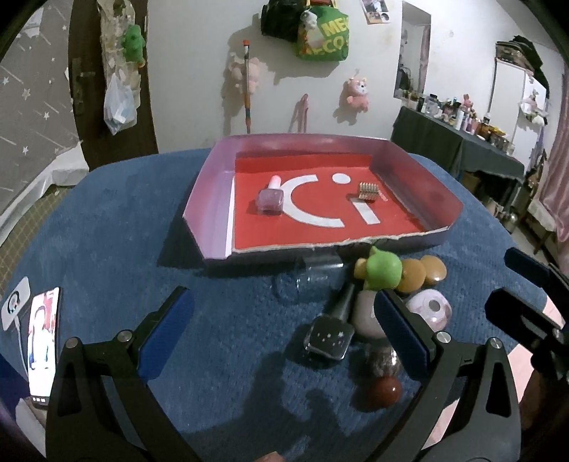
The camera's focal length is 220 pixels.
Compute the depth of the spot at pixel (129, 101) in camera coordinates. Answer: ~0.724 metres
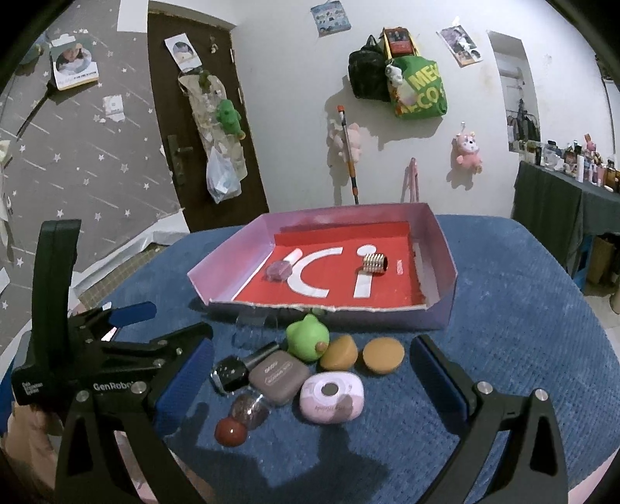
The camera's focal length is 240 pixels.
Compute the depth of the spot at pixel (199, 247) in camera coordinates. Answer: ~0.596 metres
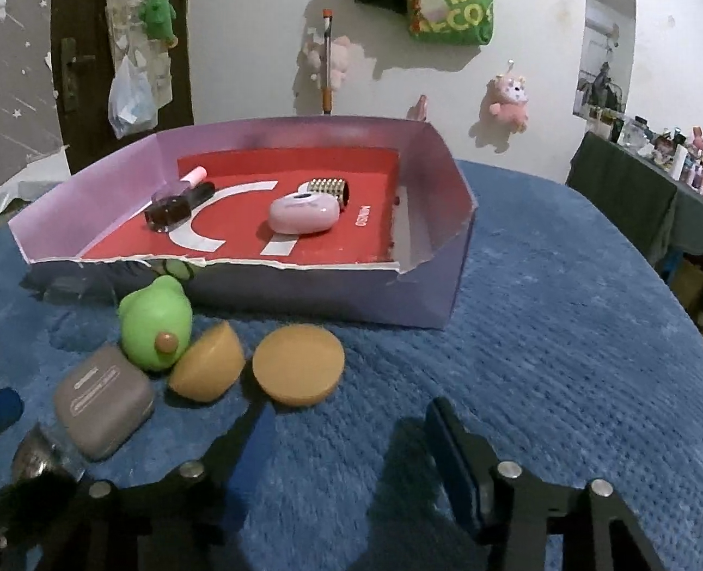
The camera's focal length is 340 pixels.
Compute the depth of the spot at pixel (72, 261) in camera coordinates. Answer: ~0.150 metres
